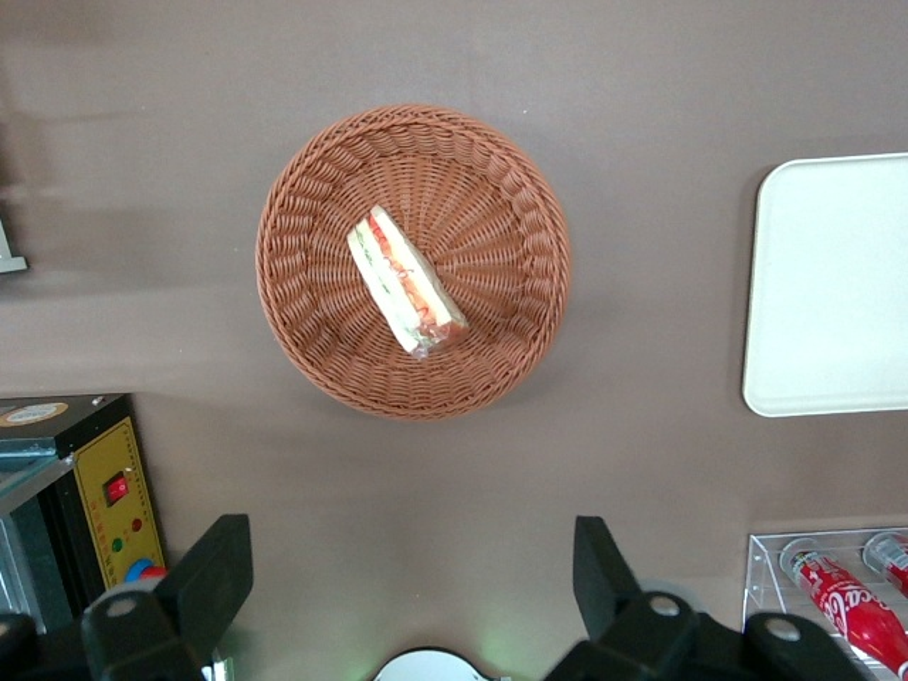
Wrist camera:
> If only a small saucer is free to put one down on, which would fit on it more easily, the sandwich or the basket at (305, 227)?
the sandwich
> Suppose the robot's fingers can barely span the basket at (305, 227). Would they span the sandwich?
yes
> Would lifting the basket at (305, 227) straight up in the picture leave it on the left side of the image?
yes
